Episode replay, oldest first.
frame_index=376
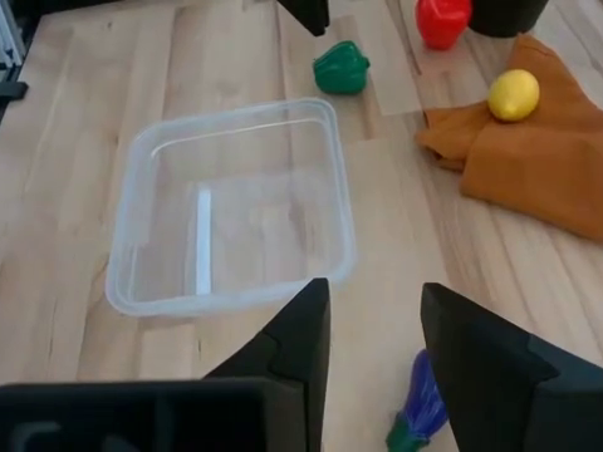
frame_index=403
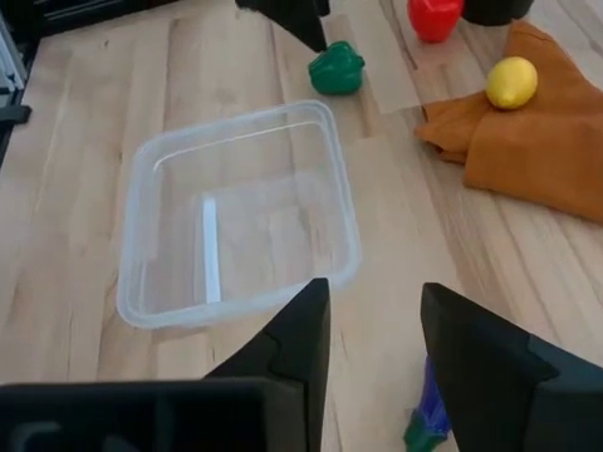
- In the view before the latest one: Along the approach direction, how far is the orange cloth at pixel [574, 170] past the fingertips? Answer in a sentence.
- The orange cloth at pixel [574, 170] lies ahead of the gripper tips, along the gripper axis, by 21.5 centimetres.
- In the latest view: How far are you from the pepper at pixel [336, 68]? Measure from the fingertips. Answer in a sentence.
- Measured at the fingertips, my distance to the pepper at pixel [336, 68] is 34.6 centimetres.
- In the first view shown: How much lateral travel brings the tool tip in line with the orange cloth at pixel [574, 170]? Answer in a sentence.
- The left/right gap between the gripper fingers and the orange cloth at pixel [574, 170] measures 17.5 centimetres right.
